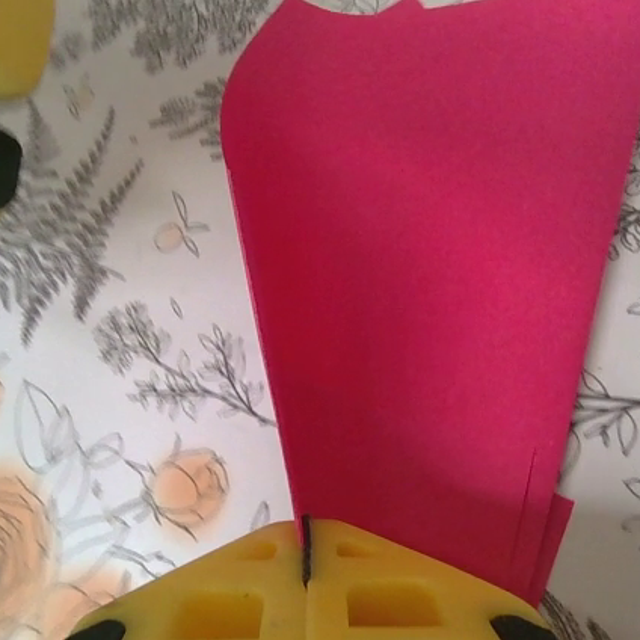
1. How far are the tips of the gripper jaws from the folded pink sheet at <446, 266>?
Approximately 6.1 cm.
